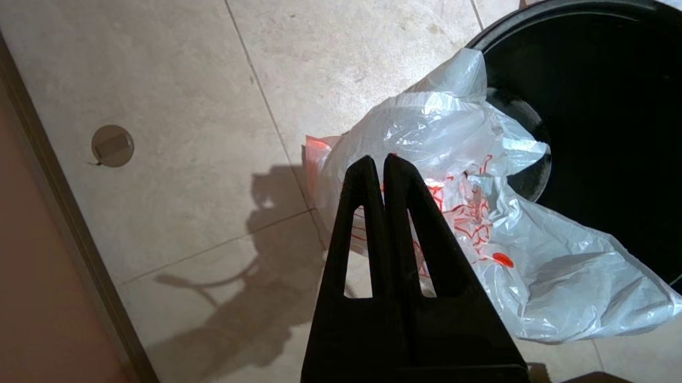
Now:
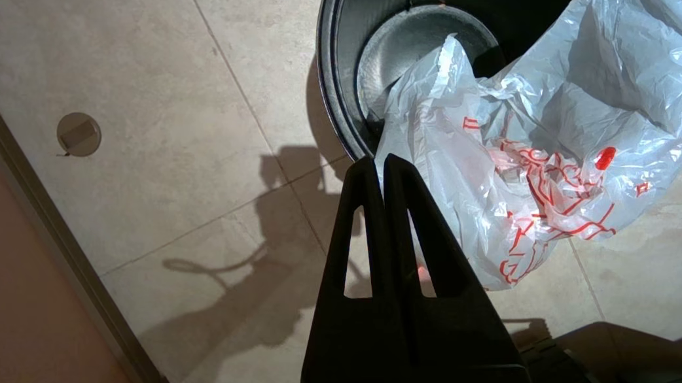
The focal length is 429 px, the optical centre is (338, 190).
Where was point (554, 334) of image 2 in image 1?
[554, 381]
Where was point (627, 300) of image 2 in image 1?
[626, 352]
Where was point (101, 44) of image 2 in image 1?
[145, 63]
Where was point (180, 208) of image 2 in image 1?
[201, 225]
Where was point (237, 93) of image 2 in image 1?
[268, 121]
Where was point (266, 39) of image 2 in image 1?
[301, 73]
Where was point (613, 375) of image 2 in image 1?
out of view
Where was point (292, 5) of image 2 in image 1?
[329, 44]
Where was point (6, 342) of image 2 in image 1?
[26, 343]
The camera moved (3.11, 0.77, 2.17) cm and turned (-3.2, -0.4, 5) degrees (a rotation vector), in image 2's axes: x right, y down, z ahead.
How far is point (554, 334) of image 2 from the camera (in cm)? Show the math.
Match in image 1: (554, 381)
Lens distortion: small
Without the rotation = (554, 381) rotated by (3.2, 0.4, -5) degrees = (568, 335)
Shift in x = 568 - 554 = 14 px
Pixels from centre = 568 - 338 = 230 px
Depth = (focal length * move right - pixels from centre * move ahead) / shift = (429 * 3.11 - 230 * 2.17) / 14 = (1334.19 - 499.1) / 14 = 835.09 / 14 = 59.6 cm
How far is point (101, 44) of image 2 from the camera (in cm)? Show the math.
Match in image 1: (145, 63)
Lens distortion: small
Without the rotation = (145, 63) rotated by (3.2, 0.4, -5) degrees = (134, 55)
Shift in x = 134 - 101 = 33 px
Pixels from centre = 134 - 338 = -204 px
Depth = (focal length * move right - pixels from centre * move ahead) / shift = (429 * 3.11 - (-204) * 2.17) / 33 = (1334.19 - (-442.68)) / 33 = 1776.87 / 33 = 53.8 cm
